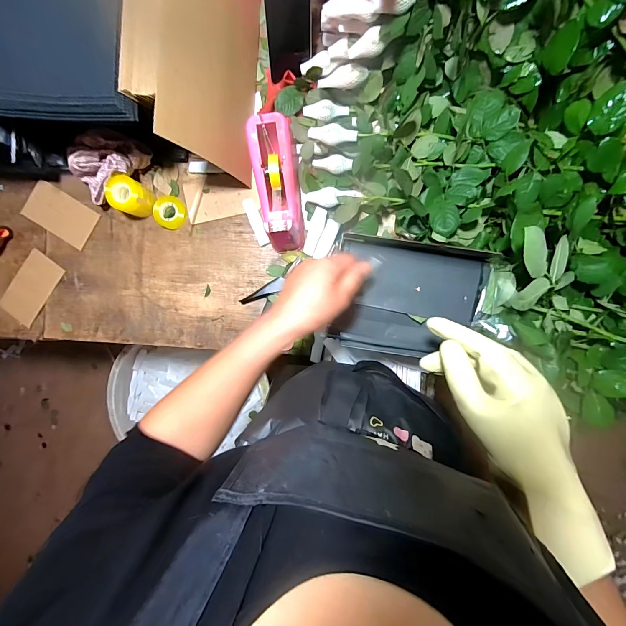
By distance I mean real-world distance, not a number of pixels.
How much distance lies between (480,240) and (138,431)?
0.547 meters

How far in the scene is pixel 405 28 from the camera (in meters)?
0.463

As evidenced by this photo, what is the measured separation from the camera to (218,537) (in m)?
0.200

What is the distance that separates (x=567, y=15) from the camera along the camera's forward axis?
16.97 inches

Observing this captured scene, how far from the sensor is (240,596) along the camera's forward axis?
0.174 m

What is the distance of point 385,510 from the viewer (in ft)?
0.668

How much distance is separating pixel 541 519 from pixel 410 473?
142mm

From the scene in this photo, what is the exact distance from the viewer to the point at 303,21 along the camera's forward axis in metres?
0.541

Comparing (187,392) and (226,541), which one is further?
(187,392)

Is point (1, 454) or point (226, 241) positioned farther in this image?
point (1, 454)

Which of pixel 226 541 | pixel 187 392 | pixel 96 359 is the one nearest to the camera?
pixel 226 541

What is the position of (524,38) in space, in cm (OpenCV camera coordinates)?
(30.2, -39.3, 46.3)

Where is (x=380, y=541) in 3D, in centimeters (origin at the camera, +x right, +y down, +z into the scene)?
(4.2, 14.0, 19.8)

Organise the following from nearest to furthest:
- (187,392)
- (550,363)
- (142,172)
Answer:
(187,392) → (550,363) → (142,172)

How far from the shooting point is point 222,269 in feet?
2.027

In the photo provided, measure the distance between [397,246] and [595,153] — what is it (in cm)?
32.6

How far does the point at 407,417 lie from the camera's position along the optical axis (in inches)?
15.57

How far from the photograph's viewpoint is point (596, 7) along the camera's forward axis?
41.4 cm

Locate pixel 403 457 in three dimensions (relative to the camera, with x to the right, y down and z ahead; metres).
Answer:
(0.072, 0.114, 0.255)

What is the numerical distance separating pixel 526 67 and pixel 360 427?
0.574 m

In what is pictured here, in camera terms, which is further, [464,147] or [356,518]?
[464,147]

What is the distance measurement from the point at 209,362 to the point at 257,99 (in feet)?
1.660

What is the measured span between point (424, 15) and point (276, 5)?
0.766 ft
